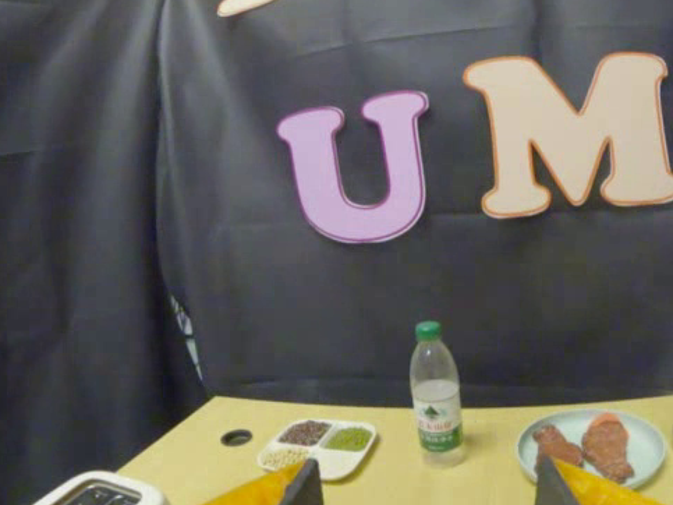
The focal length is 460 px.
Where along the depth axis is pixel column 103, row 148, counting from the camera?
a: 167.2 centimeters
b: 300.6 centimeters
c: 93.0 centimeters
c
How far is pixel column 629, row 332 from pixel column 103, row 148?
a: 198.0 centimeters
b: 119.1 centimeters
b
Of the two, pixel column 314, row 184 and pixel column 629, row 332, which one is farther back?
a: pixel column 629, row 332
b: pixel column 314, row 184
b
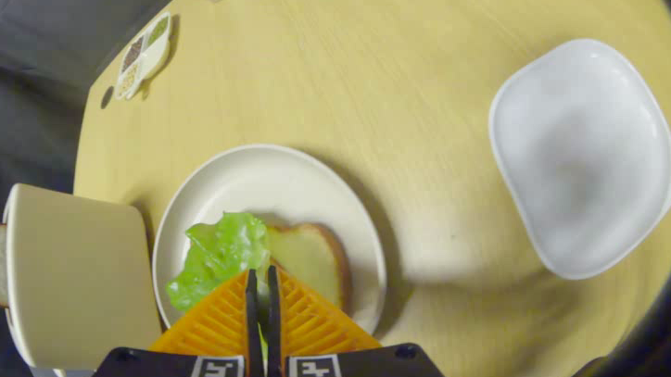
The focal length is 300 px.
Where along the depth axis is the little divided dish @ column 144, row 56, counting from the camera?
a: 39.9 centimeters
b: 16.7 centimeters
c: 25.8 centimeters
a
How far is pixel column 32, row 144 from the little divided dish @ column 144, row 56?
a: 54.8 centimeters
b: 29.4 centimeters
a
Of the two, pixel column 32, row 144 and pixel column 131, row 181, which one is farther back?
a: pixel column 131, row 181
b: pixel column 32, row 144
b
